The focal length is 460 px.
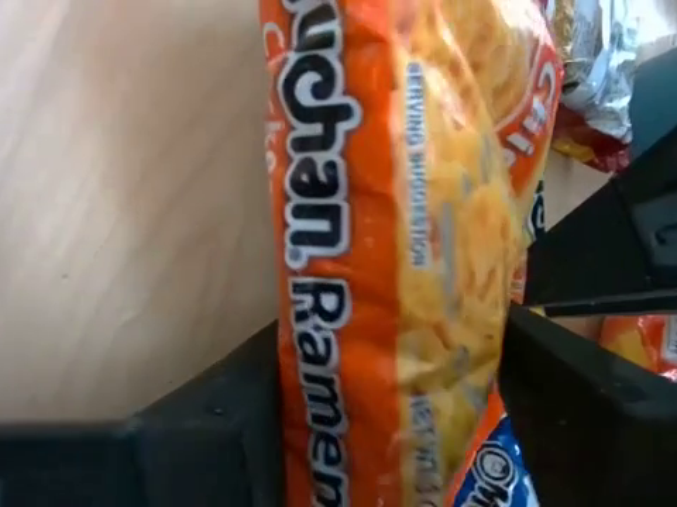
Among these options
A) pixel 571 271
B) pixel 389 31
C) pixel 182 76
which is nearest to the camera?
pixel 389 31

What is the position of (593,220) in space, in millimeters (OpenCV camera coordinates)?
(63, -8, 110)

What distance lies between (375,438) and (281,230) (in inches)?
1.45

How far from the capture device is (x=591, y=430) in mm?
63

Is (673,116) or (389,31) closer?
(389,31)

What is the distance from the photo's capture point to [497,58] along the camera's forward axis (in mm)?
85

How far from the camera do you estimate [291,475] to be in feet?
0.26

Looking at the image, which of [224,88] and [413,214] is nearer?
[413,214]

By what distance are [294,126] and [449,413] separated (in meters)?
0.05

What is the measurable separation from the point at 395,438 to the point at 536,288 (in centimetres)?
6.7

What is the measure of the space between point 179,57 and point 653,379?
0.10 meters

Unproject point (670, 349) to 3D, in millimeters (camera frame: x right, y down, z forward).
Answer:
(128, 37, 171)

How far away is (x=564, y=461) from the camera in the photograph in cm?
7.0

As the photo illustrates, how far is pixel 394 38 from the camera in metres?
0.06

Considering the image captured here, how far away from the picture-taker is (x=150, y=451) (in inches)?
1.51

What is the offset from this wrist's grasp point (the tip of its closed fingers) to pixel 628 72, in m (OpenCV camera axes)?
(0.099, -0.088, 0.063)

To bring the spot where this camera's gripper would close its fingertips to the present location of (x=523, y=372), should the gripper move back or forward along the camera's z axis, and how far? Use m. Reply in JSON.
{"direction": "back", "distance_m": 0.027}

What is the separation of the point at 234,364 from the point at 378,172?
3.8 cm

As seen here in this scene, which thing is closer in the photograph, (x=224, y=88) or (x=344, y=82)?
(x=344, y=82)

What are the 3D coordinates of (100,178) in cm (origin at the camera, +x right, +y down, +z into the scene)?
(-4.0, -1.3, 7.8)

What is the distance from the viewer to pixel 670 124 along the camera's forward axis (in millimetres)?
218

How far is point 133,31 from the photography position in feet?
0.27

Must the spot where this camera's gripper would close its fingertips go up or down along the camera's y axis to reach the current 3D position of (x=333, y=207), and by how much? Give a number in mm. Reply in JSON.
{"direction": "up", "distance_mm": 25}

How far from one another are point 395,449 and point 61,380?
54mm

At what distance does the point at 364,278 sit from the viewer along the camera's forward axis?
2.73 inches

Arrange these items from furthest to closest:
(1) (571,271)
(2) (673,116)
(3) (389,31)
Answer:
(2) (673,116), (1) (571,271), (3) (389,31)

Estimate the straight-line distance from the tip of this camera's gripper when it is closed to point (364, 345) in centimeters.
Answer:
3.9
